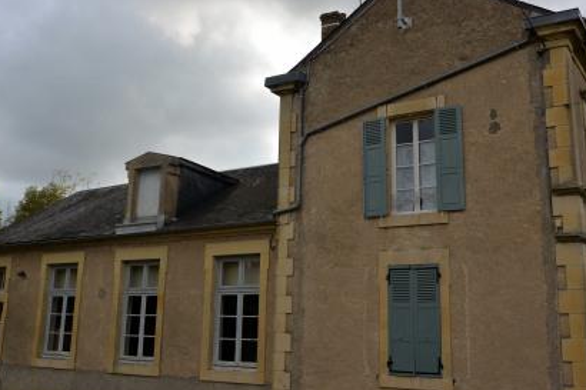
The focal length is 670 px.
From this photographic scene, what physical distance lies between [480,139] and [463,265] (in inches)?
69.6

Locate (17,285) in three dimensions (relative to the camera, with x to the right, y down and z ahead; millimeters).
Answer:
(-6202, 2024, 15207)

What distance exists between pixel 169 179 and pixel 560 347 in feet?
26.6

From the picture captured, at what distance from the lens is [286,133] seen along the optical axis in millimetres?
11179

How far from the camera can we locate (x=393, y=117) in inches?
396

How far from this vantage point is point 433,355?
29.6ft

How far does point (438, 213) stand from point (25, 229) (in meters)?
11.3

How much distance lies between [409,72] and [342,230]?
2.62 m

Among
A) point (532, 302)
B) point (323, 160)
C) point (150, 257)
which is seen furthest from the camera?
point (150, 257)

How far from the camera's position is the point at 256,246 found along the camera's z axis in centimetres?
1156

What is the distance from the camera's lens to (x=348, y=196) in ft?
33.7

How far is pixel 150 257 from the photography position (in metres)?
13.0

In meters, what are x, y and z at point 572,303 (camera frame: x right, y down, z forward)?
(3.43, 1.33, 8.21)

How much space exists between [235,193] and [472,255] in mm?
6173

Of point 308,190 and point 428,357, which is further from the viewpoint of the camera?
point 308,190

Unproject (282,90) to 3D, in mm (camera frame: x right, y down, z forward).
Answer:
(-183, -1790, 11366)

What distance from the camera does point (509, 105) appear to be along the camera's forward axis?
9162 millimetres

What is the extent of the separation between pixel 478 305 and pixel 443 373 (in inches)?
39.9

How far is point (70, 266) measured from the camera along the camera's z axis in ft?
47.3

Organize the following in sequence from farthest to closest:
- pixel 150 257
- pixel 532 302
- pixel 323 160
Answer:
pixel 150 257, pixel 323 160, pixel 532 302

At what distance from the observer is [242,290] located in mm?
11695

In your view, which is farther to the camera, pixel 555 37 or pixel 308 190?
pixel 308 190
